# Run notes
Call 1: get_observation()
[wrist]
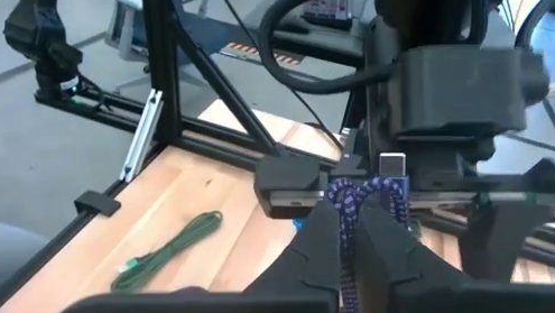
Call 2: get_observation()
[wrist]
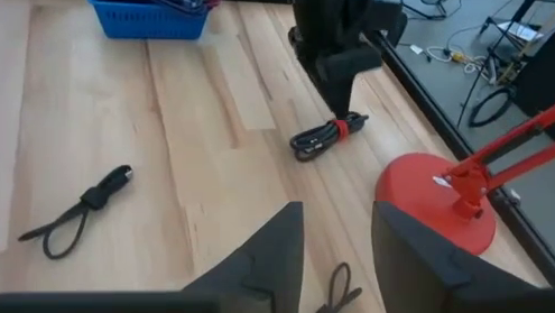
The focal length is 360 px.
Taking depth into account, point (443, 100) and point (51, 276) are 228.2cm apart.
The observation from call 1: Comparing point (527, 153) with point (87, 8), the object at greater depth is point (87, 8).
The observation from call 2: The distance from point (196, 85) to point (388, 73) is 32.8cm.
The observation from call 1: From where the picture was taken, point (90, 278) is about 45.9cm away.
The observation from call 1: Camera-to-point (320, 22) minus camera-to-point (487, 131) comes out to 92.0cm.
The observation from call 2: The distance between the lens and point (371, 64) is 34.2cm.
